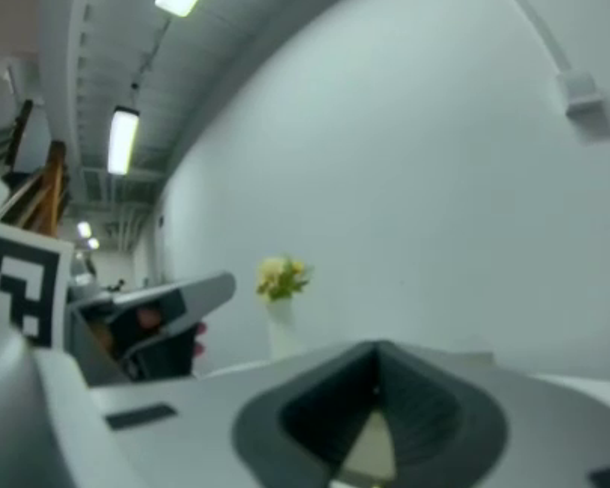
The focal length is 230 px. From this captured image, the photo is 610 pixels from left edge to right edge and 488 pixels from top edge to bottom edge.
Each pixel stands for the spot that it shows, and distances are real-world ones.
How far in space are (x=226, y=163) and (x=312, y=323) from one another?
3.545ft

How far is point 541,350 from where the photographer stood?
28.6 centimetres

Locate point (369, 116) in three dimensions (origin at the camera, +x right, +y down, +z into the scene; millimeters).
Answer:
(178, -389, 607)

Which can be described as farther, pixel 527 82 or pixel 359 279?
pixel 359 279

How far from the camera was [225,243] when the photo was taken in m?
1.381

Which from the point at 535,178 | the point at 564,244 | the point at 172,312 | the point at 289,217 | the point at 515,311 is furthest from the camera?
the point at 289,217

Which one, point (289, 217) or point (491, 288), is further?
point (289, 217)

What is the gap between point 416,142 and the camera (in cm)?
50.0

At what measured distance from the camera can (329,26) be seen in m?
0.746

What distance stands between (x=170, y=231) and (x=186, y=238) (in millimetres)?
742

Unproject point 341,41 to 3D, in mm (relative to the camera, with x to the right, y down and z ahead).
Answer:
(86, -785, 693)

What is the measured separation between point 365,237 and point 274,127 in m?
0.700

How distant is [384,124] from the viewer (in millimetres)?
568

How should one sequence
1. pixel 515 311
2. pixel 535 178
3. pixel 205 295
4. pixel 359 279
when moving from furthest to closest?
1. pixel 359 279
2. pixel 515 311
3. pixel 535 178
4. pixel 205 295

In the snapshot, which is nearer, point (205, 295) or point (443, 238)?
point (205, 295)

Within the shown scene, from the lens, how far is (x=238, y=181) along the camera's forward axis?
4.071 feet

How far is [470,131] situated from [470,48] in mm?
253

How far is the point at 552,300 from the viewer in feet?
0.901

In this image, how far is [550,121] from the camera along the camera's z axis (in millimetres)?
248

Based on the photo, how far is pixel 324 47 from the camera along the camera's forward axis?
761mm

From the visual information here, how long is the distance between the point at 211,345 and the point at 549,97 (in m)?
2.257

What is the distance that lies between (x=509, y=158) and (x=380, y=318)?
535mm

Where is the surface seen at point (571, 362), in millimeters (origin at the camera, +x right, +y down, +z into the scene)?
(527, 274, 230)
